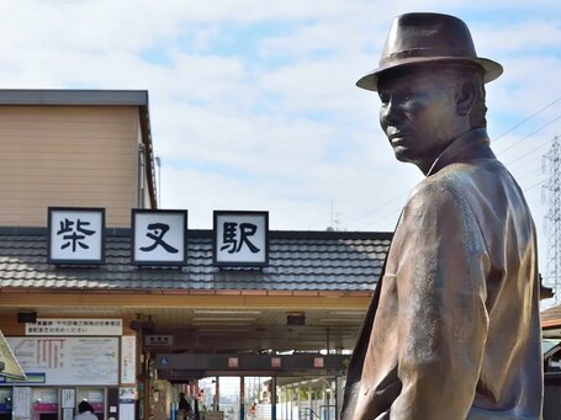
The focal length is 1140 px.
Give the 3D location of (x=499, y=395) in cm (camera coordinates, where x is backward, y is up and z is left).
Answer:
(-303, -50, -59)

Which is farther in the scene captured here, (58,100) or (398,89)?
(58,100)

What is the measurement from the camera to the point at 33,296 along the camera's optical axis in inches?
680

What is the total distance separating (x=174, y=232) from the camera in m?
17.8

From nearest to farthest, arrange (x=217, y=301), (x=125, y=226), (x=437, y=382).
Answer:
(x=437, y=382)
(x=217, y=301)
(x=125, y=226)

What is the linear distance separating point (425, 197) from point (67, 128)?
19.7m

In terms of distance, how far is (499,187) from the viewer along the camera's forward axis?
3.12 m

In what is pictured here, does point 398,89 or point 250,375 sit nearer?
point 398,89

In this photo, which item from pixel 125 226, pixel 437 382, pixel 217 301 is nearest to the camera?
pixel 437 382

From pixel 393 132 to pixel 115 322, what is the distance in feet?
52.4

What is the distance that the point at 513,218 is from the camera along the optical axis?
310cm

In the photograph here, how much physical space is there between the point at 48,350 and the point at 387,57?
16.0m

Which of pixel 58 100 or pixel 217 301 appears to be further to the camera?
pixel 58 100

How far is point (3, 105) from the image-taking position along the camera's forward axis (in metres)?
22.0

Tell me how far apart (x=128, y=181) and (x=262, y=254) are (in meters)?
4.89

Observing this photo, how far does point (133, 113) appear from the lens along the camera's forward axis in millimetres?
22015

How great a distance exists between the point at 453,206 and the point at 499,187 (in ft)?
0.90

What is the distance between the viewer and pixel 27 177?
21915mm

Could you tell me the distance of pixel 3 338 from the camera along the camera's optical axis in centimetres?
1756

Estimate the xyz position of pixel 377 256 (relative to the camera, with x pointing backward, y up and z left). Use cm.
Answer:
(-1877, -78, -161)

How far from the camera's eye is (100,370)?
60.3ft

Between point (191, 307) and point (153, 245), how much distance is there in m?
1.13

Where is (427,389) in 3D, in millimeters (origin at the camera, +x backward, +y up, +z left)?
(-2763, -439, -358)
